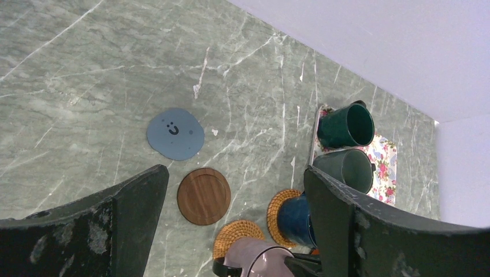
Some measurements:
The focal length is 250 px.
Find the true width of the dark brown coaster at (203, 193). (in millimeters) Roughly is fine.
roughly 87 mm
Looking at the dark green cup at (346, 126), how wide is it? (in millimeters) Roughly is fine.
roughly 80 mm
Measure longest side of the dark green cup at (346, 126). (in millimeters) Roughly is fine.
roughly 117 mm
Find the distance between the dark green cup at (346, 126) and the camera. (in millimeters) Roughly is fine.
roughly 475 mm
Checking: how far is the dark green cup at (346, 126) from the tan woven coaster at (240, 229)? (in millimeters) Roughly is fine.
roughly 273 mm
